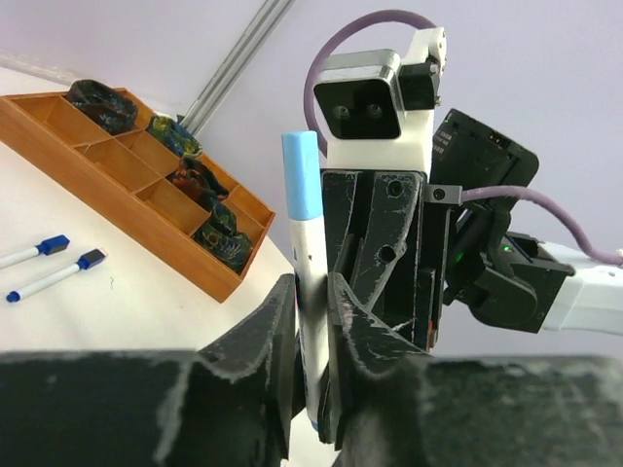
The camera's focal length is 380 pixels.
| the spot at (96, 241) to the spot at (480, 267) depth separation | 17.8 centimeters |
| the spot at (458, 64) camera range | 65.7 centimeters |
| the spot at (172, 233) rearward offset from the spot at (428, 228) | 27.0 centimeters |
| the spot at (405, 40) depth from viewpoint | 69.0 centimeters |
